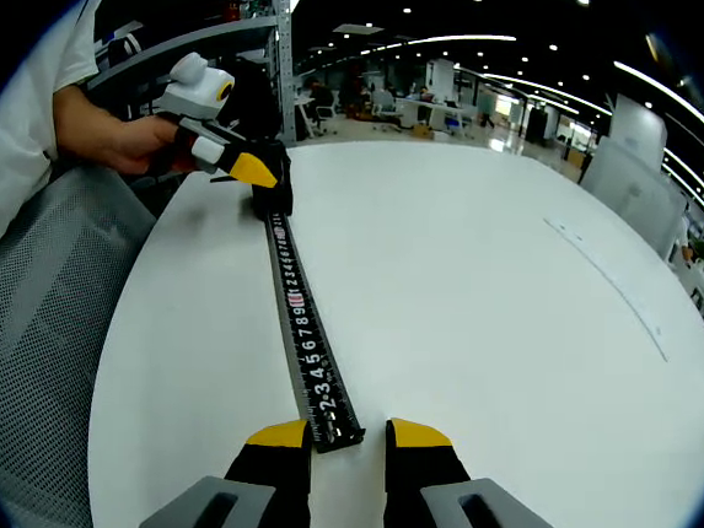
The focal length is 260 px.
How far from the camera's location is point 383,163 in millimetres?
470

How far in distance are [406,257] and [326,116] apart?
16.831 ft

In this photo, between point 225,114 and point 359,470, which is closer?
point 359,470

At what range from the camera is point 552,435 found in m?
0.097

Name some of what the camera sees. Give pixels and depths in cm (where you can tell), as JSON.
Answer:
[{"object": "grey mesh chair", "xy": [14, 384]}, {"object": "dark blade", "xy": [306, 334], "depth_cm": 15.8}]

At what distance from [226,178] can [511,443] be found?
0.538m

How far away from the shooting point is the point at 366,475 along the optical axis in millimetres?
96

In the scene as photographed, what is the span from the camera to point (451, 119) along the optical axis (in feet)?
13.537

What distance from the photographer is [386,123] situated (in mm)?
4526

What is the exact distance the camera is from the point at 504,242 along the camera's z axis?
0.250 metres

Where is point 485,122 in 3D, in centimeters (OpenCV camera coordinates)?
(286.3, -315.7, 449.7)

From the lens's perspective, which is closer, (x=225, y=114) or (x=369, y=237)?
(x=369, y=237)

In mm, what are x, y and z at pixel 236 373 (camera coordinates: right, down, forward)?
(-71, 66, 137)

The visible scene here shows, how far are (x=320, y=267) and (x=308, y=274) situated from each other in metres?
0.013

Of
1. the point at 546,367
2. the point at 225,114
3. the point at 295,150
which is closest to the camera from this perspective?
the point at 546,367

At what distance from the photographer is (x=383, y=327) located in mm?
169

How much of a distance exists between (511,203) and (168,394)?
18.27 inches

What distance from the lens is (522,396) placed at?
122 mm
